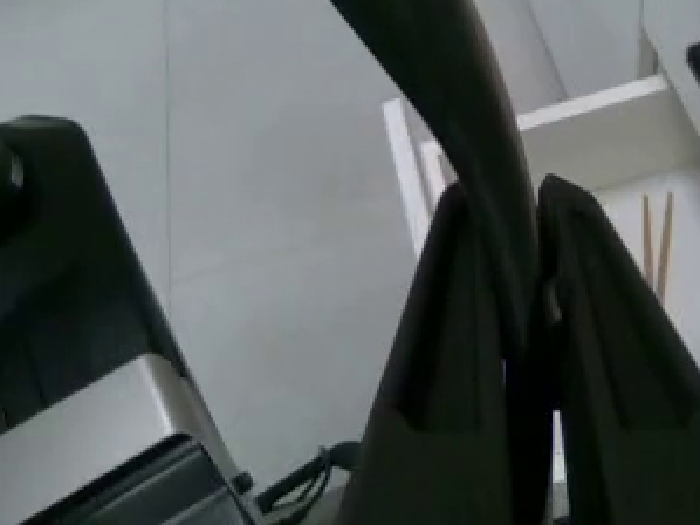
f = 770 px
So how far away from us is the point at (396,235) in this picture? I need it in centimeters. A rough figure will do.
The point at (396,235) sits about 125 cm away.

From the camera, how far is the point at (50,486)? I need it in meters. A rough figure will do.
Its depth is about 0.38 m.

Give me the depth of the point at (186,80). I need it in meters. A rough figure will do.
Depth: 1.57 m.

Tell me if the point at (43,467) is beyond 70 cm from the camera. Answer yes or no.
no

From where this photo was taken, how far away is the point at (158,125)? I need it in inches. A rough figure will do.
61 in, roughly.

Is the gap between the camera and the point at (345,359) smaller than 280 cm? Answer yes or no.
yes

